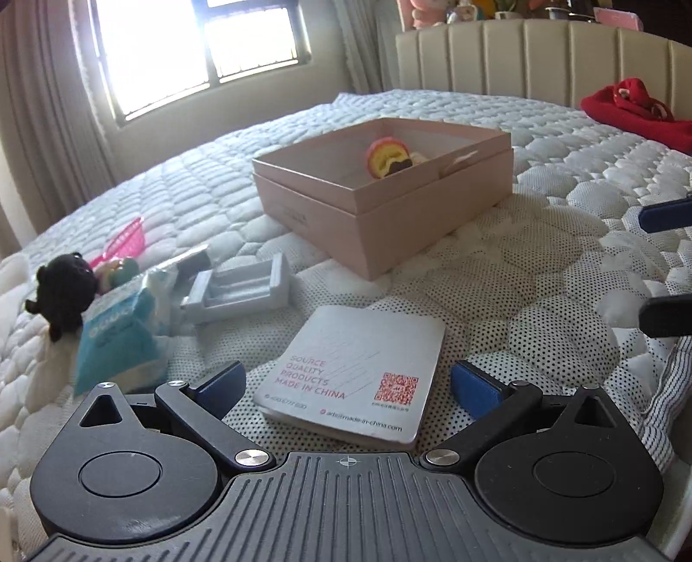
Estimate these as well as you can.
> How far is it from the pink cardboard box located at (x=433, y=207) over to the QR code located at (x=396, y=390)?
14.6 centimeters
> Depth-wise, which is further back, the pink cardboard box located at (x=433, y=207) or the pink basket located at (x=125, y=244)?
The pink basket
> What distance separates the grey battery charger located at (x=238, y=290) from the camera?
22.6 centimeters
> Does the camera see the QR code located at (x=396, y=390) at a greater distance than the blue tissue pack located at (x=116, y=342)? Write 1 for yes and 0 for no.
0
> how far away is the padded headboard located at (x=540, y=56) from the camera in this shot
75.4 centimeters
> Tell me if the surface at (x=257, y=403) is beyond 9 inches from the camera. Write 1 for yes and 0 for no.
0
